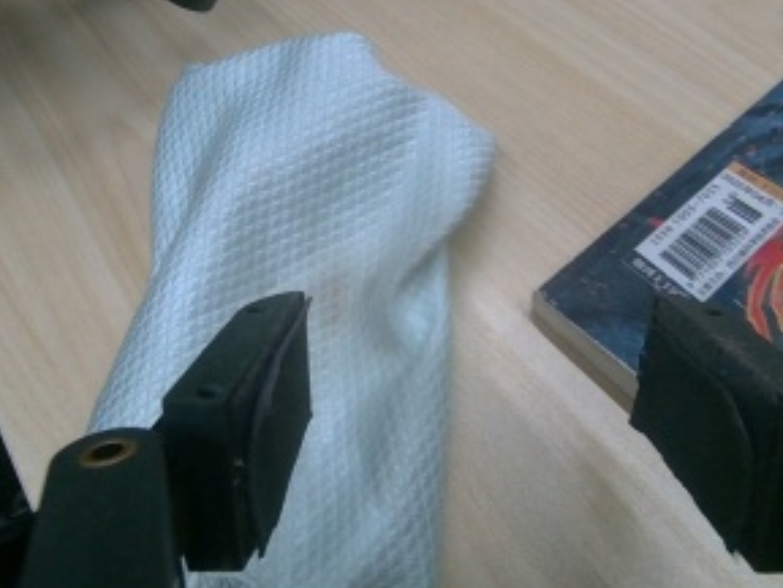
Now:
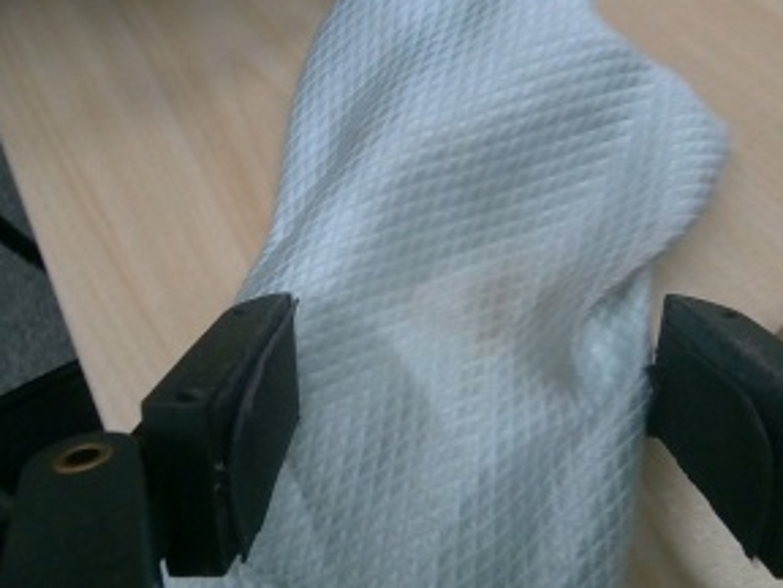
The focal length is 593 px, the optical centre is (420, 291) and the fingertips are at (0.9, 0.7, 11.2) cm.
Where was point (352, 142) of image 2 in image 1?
[199, 187]
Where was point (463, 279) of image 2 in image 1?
[303, 280]
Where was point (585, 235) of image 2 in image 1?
[393, 232]
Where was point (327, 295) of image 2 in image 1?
[190, 306]
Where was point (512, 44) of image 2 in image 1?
[312, 94]
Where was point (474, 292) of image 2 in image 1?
[313, 290]
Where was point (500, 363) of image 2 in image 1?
[341, 341]
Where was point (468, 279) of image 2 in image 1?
[307, 280]
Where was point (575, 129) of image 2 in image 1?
[371, 152]
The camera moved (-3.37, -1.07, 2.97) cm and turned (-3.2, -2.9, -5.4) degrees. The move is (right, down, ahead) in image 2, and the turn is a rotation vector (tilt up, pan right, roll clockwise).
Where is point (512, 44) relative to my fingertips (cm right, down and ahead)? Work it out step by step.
Same point in image 1: (312, 94)
Lens distortion: small
With the camera's turn undone = (312, 94) rotated by (3.2, 2.9, 5.4) degrees = (362, 50)
Disparity in x = 362 - 512 = -150 px
Pixels from centre = 362 - 420 = -58 px
Depth = (focal length * move right - pixels from centre * move ahead) / disparity = (593 * (-3.37) - (-58) * 2.97) / (-150) = (-1998.41 - (-172.26)) / (-150) = -1826.15 / (-150) = 12.2 cm
Right of the camera = (x - centre x) * depth / focal length = (512 - 420) * 12.2 / 593 = 1.9 cm
Down from the camera = (y - centre y) * depth / focal length = (44 - 291) * 12.2 / 593 = -5.1 cm
From the fingertips = (right, down, depth) - fingertips = (1.9, -5.1, 12.2) - (0.9, 0.7, 11.2) = (1.0, -5.8, 1.0) cm
Between the fingers? no
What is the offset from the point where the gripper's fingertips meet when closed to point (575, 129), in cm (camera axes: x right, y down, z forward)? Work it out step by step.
Same point in image 1: (371, 152)
Lens distortion: small
With the camera's turn undone = (371, 152) rotated by (3.2, 2.9, 5.4) degrees = (416, 114)
Disparity in x = 416 - 575 = -159 px
Pixels from centre = 416 - 420 = -4 px
Depth = (focal length * move right - pixels from centre * move ahead) / disparity = (593 * (-3.37) - (-4) * 2.97) / (-159) = (-1998.41 - (-11.88)) / (-159) = -1986.53 / (-159) = 12.5 cm
Right of the camera = (x - centre x) * depth / focal length = (575 - 420) * 12.5 / 593 = 3.3 cm
Down from the camera = (y - centre y) * depth / focal length = (129 - 291) * 12.5 / 593 = -3.4 cm
From the fingertips = (right, down, depth) - fingertips = (3.3, -3.4, 12.5) - (0.9, 0.7, 11.2) = (2.4, -4.1, 1.3) cm
Between the fingers? no
